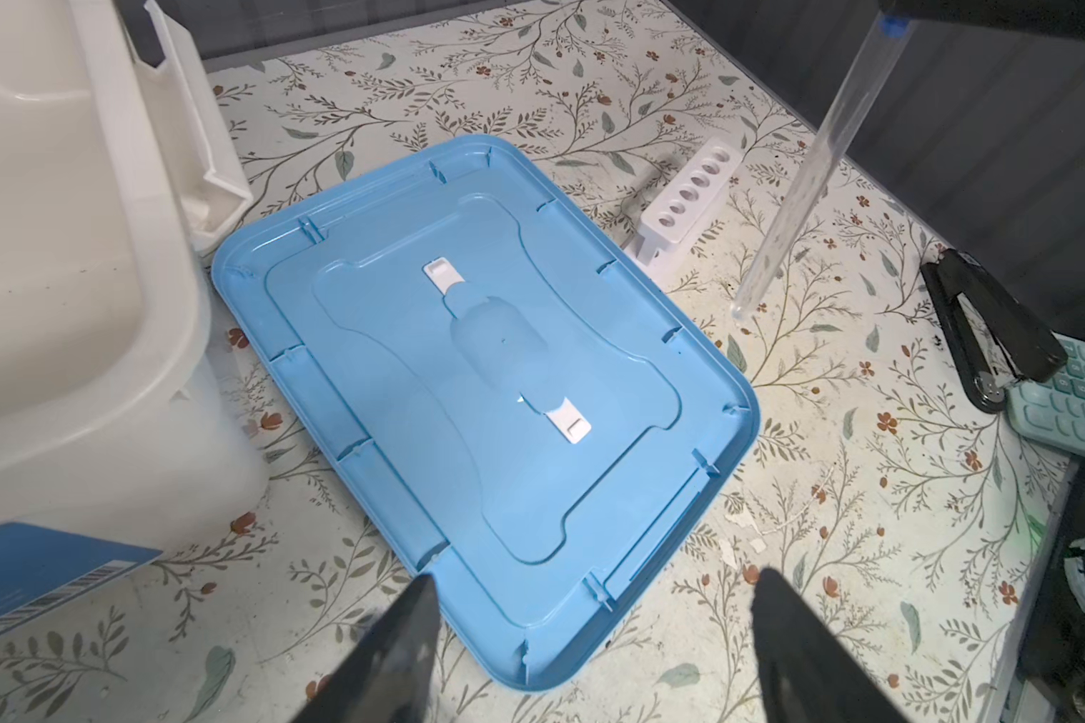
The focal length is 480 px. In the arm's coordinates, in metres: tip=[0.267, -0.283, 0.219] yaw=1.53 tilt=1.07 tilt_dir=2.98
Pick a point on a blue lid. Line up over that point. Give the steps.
Blue lid: at (529, 417)
Going straight down, the gripper lands at: (508, 648)
Error right in the image ≈ 0.003 m
Error up in the image ≈ 0.121 m
Image right, in the arm's axes = (cos(yaw), sin(yaw)) = (cos(1.53), sin(1.53)) = (0.041, 0.999)
Image up, in the arm's axes = (-sin(yaw), cos(yaw)) = (-0.999, 0.041)
Move = error right × image right + error up × image up = 0.003 × (0.041, 0.999) + 0.121 × (-0.999, 0.041) = (-0.121, 0.008) m
New position = tip + move = (0.267, -0.283) + (-0.121, 0.008) = (0.146, -0.275) m
Distance to move = √((-0.121)² + 0.008²) = 0.121 m
Lined up already (within 0.02 m)? 0.121 ≥ 0.02, so no
